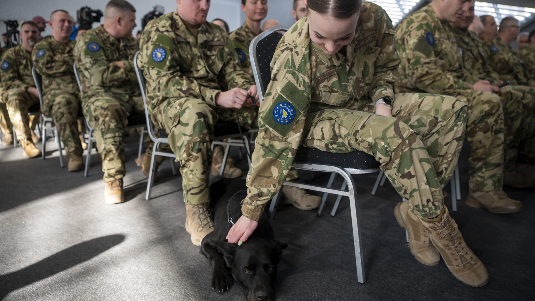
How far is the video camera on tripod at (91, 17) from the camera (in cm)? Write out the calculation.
Endpoints: (76, 15), (103, 15)
Actual size: about 32.1 cm
Size in pixels = 103 - 76 = 27 px
Focal length: about 330 px
Distance from the camera = focal length * actual size / size in pixels = 330 * 32.1 / 27 = 392.3 cm
